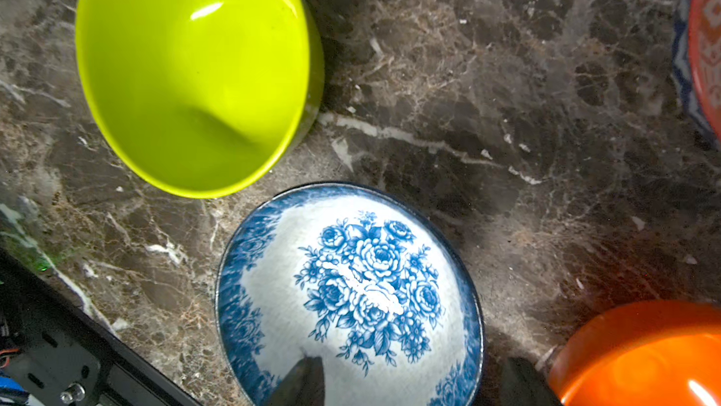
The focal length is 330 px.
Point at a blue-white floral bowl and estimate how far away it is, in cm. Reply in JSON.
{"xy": [345, 282], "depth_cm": 18.2}
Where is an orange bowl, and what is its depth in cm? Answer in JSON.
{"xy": [682, 385], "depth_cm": 15.9}
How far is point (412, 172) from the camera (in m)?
0.181
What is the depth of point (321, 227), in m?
0.172
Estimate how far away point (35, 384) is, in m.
0.251
